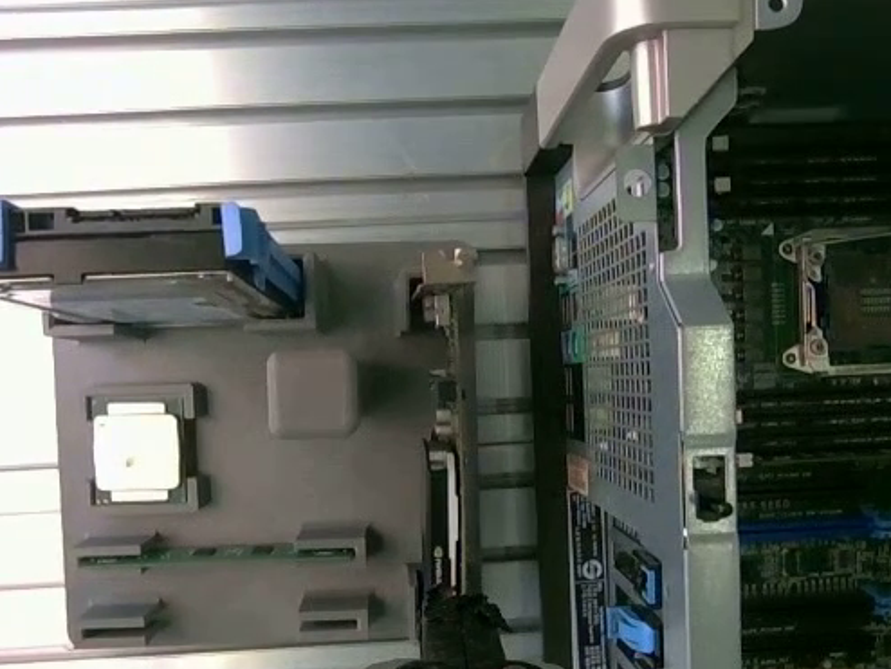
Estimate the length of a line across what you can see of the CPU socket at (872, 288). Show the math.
True span ≈ 7.3 cm
Edges: (871, 230), (874, 373)
Span in the image = √((874 − 871)² + (373 − 230)²) = 143 px
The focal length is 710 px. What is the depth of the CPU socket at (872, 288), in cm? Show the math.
Depth = focal length × true span ÷ span in the image = 710 × 7.3 ÷ 143 = 36.2 cm
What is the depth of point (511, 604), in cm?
38.6
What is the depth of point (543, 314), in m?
0.362
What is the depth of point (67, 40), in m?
0.369
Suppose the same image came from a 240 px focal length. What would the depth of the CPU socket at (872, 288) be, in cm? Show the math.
Depth = focal length × true span ÷ span in the image = 240 × 7.3 ÷ 143 = 12.3 cm
